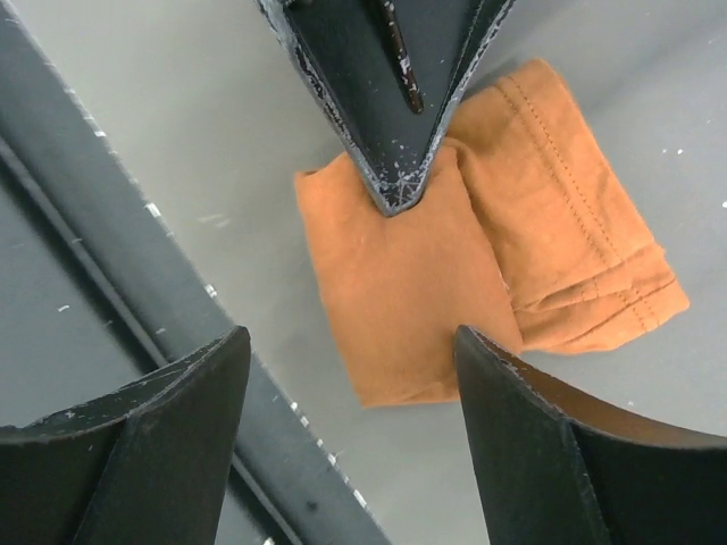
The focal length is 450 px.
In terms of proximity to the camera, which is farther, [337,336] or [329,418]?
[329,418]

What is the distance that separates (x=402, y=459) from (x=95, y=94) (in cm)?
18.7

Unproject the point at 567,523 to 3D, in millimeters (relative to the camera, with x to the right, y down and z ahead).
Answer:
(33, 40, 72)

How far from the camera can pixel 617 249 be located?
145 millimetres

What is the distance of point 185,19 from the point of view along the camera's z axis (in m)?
0.17

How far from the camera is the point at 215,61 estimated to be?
0.546 feet

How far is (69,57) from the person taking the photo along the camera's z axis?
16.4 centimetres

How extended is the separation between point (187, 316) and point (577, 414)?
151 millimetres

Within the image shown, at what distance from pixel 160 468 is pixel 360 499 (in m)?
0.12

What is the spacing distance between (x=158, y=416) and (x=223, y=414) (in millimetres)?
40

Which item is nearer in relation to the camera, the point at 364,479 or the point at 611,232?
the point at 611,232

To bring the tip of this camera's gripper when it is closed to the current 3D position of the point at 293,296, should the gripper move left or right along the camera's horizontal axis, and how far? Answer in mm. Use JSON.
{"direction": "left", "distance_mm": 24}

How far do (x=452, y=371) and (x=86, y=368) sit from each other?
0.14 m

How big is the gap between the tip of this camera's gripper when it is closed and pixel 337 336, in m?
0.009

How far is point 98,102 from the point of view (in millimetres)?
166

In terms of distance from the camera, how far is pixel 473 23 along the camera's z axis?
111mm

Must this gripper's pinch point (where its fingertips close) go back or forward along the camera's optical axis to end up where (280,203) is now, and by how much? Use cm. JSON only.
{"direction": "forward", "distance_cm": 2.3}

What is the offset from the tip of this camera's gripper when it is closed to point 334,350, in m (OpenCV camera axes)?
(-0.008, 0.010, 0.030)

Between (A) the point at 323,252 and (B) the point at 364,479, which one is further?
(B) the point at 364,479

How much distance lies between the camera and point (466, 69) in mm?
118

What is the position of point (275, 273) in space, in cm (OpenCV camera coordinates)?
(-3.4, -0.1, 17.5)

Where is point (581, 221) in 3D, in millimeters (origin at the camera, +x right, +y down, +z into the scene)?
(72, -18, 147)

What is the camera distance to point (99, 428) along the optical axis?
0.07 metres

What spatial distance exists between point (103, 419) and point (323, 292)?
0.09m

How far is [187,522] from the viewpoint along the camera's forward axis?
3.74 inches
